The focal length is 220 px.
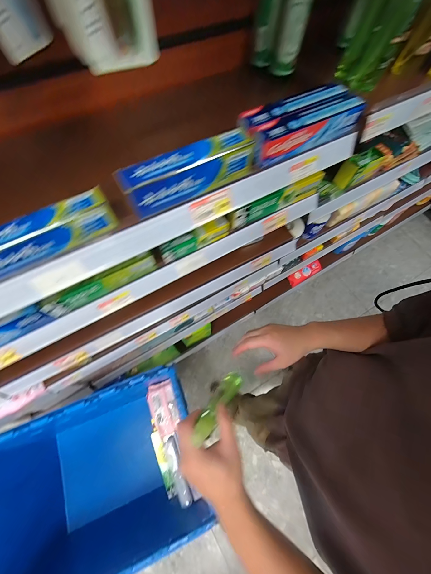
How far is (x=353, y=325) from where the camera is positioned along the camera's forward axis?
441mm

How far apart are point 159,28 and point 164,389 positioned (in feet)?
3.008

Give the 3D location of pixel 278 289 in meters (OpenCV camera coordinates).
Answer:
(0.441, 0.021, 1.556)

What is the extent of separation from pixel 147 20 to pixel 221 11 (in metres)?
0.282

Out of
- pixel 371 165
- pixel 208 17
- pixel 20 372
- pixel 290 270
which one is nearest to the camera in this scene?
pixel 208 17

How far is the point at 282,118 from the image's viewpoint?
1.137 feet

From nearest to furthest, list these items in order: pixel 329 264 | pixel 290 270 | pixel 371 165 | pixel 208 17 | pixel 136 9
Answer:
pixel 136 9 < pixel 208 17 < pixel 371 165 < pixel 290 270 < pixel 329 264

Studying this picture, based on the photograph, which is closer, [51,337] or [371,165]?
[51,337]

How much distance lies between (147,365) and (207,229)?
911 millimetres

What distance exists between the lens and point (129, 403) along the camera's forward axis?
0.935m

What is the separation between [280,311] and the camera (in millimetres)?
1712

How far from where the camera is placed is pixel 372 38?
0.398m

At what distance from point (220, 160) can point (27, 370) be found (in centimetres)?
63.3

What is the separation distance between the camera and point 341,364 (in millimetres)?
453

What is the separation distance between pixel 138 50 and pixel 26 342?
48.1 cm

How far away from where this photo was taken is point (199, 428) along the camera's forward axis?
1.043ft

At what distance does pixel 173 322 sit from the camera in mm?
792

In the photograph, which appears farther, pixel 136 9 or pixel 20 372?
pixel 20 372

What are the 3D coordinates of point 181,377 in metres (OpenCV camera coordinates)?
(-0.220, 0.592, 1.458)

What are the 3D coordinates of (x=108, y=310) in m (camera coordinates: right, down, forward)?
(-0.217, 0.048, 0.453)

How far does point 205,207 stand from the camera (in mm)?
355

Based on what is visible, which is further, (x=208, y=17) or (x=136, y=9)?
(x=208, y=17)

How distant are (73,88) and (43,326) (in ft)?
1.544
